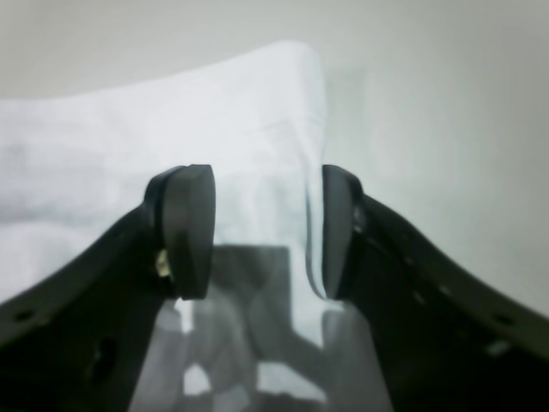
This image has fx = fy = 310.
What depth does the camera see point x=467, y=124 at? Approximately 147 mm.
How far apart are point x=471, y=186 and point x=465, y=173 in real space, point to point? Approximately 6 mm.
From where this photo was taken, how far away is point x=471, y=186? Approximately 142 mm.
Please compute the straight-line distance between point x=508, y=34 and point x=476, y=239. Approximately 104 mm.
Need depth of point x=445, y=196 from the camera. Approximately 143 mm.
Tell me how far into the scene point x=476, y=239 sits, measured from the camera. Approximately 140 mm.
